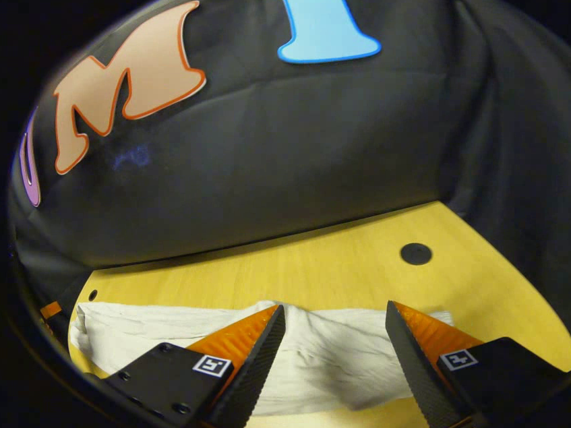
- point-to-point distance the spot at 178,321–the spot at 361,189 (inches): 17
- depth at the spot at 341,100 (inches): 11
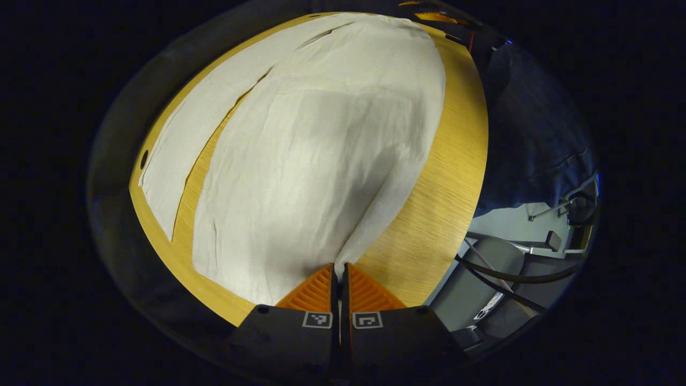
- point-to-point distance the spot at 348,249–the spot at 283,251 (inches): 2
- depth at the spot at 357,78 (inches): 6
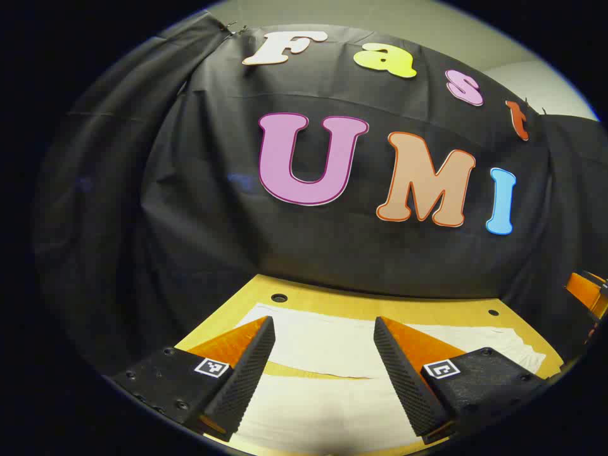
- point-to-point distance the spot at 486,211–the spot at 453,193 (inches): 6
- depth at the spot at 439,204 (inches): 20
